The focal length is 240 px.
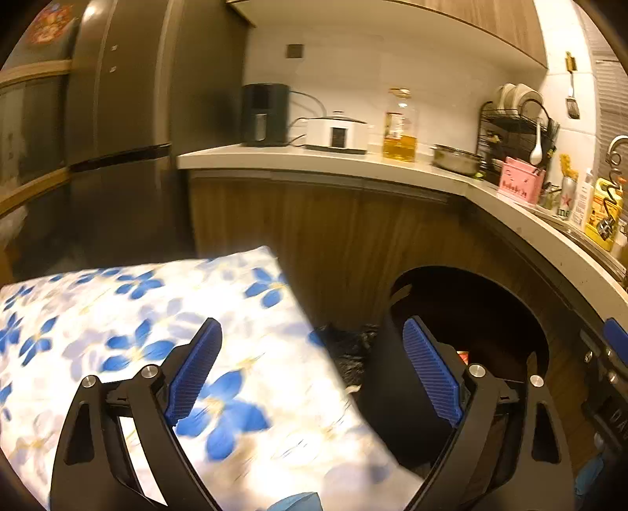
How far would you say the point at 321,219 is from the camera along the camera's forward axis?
0.776 m

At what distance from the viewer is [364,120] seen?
106.1 cm

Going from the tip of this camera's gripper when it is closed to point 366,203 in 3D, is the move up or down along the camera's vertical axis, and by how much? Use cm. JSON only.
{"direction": "up", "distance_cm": 20.3}

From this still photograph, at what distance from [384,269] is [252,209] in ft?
1.642

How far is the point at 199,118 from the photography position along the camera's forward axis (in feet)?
2.507

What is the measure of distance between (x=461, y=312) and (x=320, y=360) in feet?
0.759

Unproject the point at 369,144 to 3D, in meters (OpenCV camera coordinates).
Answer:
(0.290, -0.572, 1.124)

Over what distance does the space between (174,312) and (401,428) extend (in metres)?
0.317

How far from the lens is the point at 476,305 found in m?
0.303

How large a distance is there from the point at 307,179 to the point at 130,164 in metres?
0.616

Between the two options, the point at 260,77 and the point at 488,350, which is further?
the point at 260,77

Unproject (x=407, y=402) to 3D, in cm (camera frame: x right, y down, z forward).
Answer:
(8.7, 13.4, 18.3)

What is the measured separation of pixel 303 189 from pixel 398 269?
0.428 metres

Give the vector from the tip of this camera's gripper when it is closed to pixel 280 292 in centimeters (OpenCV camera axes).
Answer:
(-4.9, 1.9, 23.7)

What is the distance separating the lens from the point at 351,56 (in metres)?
0.907

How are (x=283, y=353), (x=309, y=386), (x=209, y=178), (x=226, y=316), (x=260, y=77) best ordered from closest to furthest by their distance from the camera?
(x=309, y=386) → (x=283, y=353) → (x=226, y=316) → (x=209, y=178) → (x=260, y=77)

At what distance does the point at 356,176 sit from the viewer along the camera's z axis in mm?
698

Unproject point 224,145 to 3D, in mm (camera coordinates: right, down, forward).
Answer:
(-416, -528, 1009)

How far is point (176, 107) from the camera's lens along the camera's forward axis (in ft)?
1.995

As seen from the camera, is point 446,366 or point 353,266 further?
point 353,266

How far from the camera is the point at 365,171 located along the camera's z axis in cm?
67.4

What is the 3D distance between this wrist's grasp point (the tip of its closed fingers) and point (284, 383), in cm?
13.8

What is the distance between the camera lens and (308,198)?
74.8 centimetres

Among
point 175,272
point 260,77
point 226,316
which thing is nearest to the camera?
point 226,316

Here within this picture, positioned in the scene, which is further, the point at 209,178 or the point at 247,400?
the point at 209,178

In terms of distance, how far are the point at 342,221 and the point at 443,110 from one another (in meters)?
0.905

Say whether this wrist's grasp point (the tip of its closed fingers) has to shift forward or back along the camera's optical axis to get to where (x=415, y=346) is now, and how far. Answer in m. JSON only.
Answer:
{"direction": "back", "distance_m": 0.035}
